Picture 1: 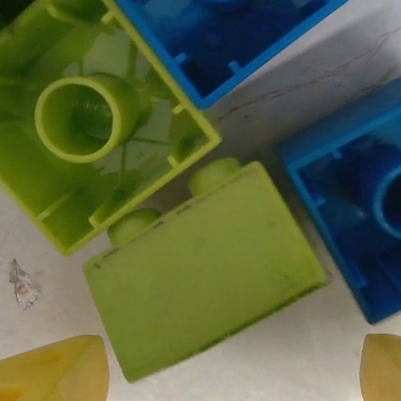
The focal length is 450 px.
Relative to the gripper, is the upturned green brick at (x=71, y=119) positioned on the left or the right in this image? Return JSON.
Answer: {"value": "left"}
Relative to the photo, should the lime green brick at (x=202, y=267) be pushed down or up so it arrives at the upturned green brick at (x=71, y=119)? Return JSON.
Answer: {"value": "up"}
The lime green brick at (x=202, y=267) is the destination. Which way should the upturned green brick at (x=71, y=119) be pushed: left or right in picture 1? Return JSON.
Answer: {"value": "right"}
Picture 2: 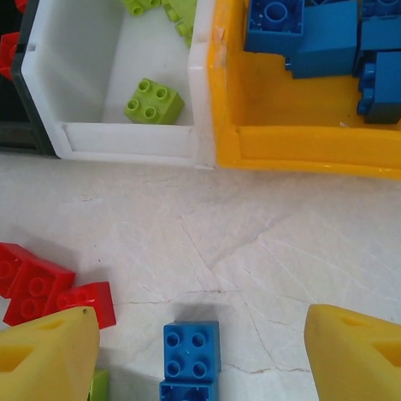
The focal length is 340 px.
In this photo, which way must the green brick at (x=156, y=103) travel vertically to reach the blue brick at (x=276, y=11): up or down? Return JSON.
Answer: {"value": "up"}
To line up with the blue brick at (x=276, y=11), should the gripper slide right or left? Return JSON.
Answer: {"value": "right"}
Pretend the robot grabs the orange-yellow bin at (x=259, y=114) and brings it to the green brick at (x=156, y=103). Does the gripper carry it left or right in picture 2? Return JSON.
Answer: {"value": "left"}
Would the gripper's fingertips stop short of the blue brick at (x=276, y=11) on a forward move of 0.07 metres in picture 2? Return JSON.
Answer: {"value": true}
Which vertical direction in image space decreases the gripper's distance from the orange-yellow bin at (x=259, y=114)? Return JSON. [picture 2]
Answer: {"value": "up"}
